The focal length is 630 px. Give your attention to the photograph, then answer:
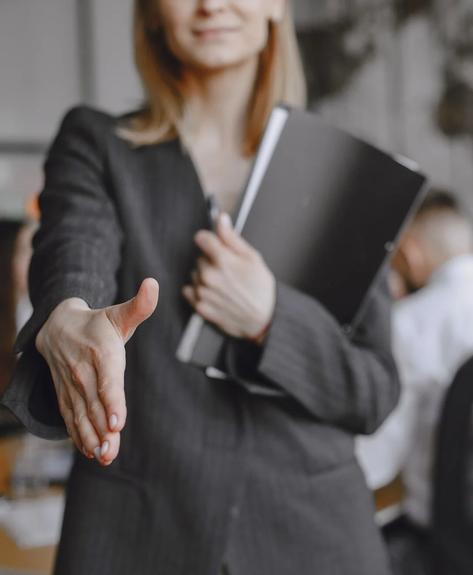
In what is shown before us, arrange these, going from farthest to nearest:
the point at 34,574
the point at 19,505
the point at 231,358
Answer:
the point at 19,505 > the point at 34,574 > the point at 231,358

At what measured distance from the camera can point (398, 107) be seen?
240cm

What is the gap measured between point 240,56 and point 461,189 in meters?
1.95

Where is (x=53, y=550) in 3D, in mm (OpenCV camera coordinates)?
(-238, 341, 821)

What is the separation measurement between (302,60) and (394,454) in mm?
1853

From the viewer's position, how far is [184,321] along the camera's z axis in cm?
47

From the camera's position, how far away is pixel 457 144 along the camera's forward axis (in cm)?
223

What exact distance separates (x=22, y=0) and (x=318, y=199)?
2.51 m

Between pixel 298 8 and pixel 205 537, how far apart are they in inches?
103

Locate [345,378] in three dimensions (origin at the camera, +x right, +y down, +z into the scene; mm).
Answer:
(86, 72, 502)

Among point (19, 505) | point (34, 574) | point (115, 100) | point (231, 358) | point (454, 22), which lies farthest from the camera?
point (115, 100)

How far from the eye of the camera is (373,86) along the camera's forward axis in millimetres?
2436

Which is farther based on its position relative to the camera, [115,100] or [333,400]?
[115,100]

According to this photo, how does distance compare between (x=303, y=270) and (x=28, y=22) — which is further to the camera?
(x=28, y=22)

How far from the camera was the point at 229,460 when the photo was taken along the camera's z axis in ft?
1.54

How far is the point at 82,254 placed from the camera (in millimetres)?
340

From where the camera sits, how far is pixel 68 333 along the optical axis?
236 millimetres

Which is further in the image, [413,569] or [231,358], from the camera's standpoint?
[413,569]

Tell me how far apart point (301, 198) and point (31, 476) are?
80 cm

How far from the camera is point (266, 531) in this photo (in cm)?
48

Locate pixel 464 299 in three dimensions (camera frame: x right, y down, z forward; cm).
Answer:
(42, 2, 117)

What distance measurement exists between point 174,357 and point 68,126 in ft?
0.63

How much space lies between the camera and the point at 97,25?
2660 mm
